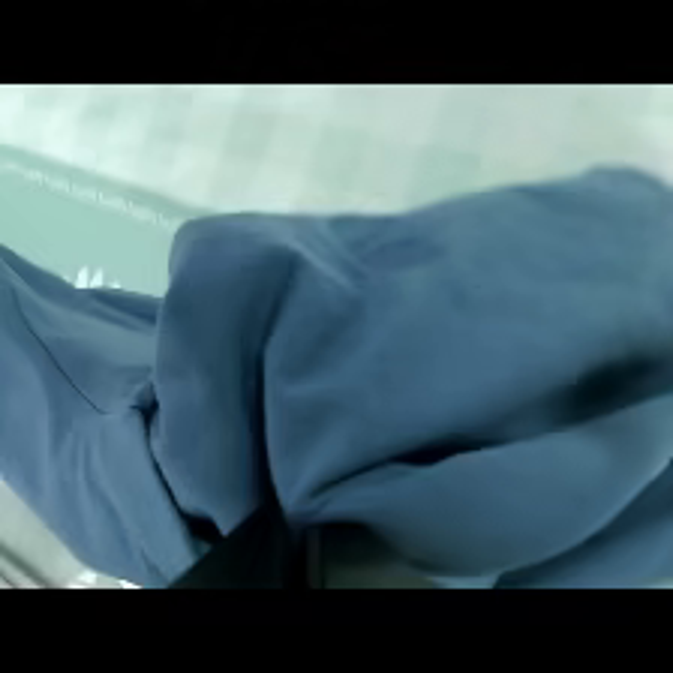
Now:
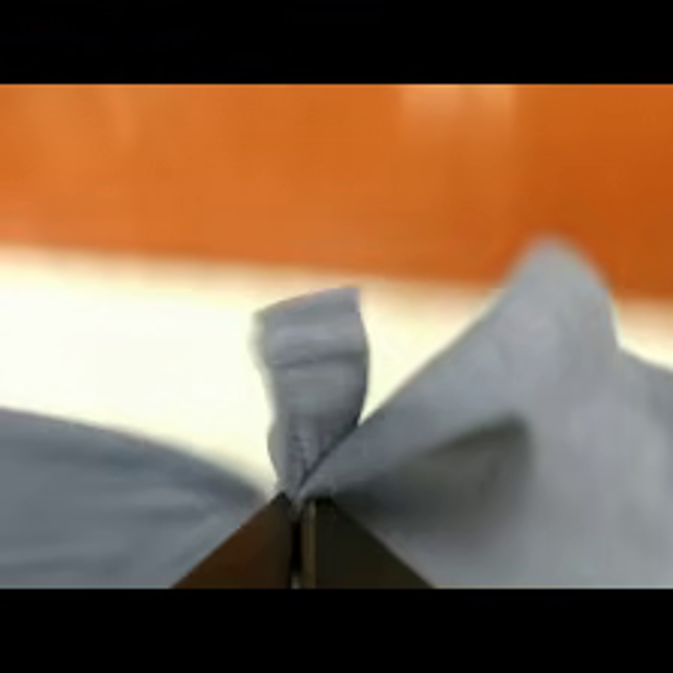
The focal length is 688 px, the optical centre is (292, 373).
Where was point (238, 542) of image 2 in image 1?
on the gripper
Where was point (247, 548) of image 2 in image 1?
on the gripper
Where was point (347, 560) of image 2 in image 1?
on the gripper
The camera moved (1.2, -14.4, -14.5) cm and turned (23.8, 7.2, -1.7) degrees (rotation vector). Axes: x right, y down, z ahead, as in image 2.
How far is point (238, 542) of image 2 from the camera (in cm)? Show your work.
Match in image 1: it moves with the camera, so can't triangulate
Depth by eye ~ 15.3 cm
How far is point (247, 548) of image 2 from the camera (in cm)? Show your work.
Match in image 1: it moves with the camera, so can't triangulate
Depth by eye ~ 15.0 cm
